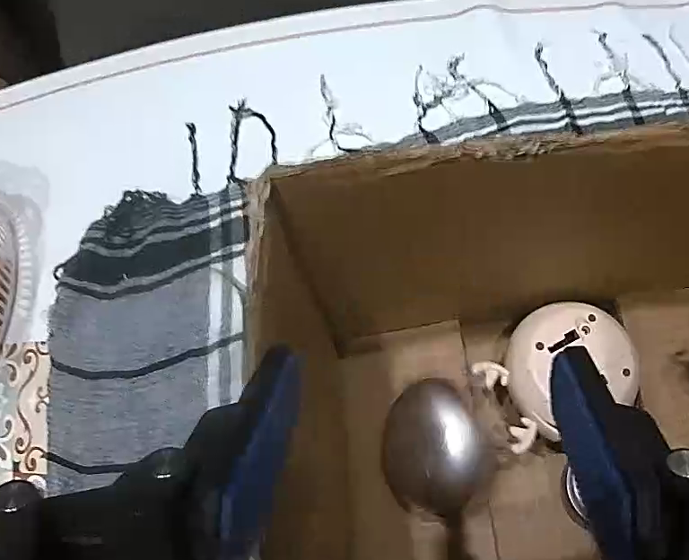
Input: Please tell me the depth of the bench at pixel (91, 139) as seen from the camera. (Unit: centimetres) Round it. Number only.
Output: 43
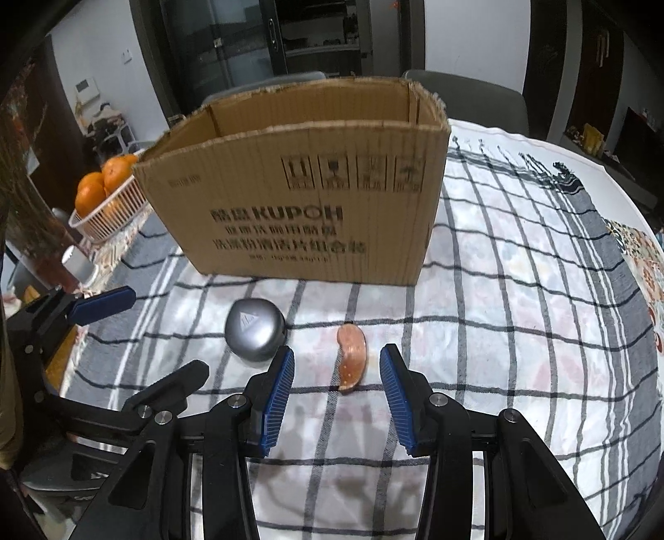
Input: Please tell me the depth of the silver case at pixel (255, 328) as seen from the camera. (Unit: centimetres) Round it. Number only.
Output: 19
